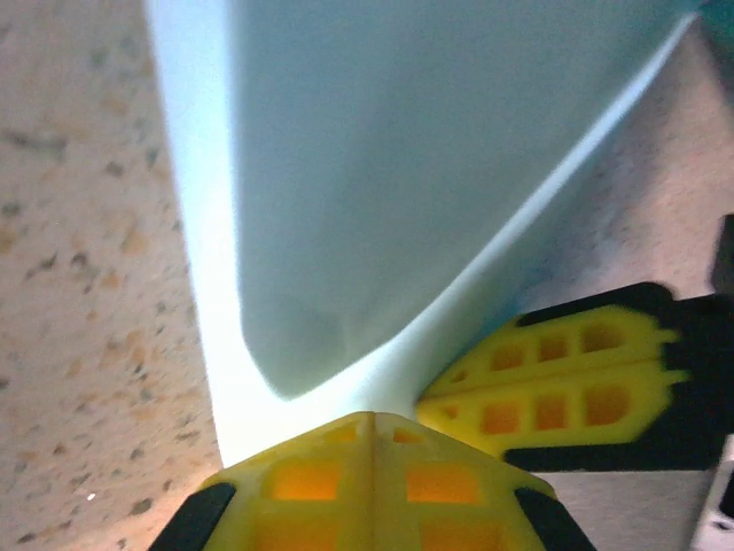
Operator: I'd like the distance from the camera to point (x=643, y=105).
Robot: 15.3 cm
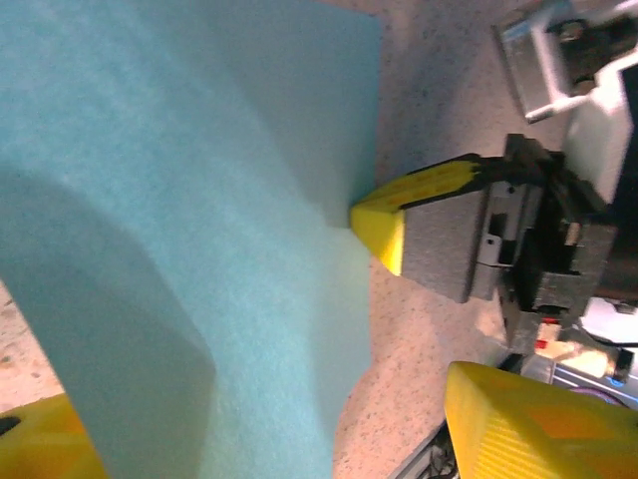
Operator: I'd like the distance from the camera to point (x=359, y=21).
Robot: 18.1 cm
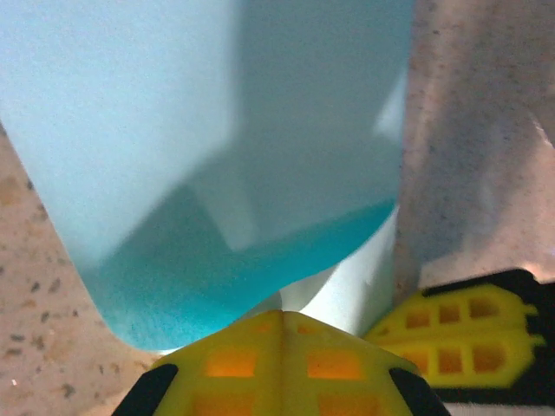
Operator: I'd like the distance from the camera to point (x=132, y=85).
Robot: 6.8 cm
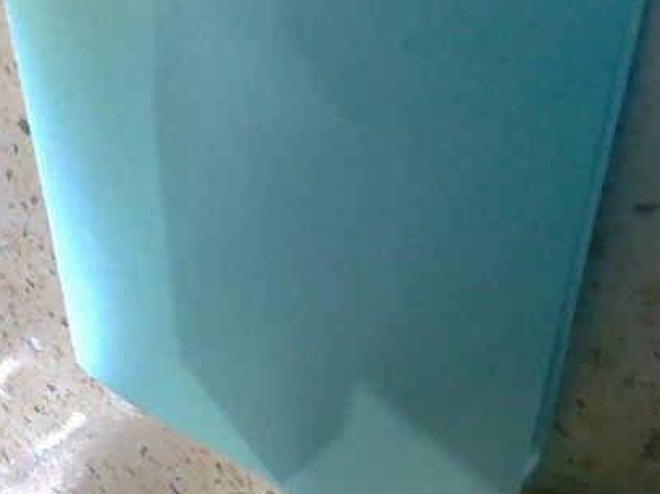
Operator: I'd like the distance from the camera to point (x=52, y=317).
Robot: 15.3 cm
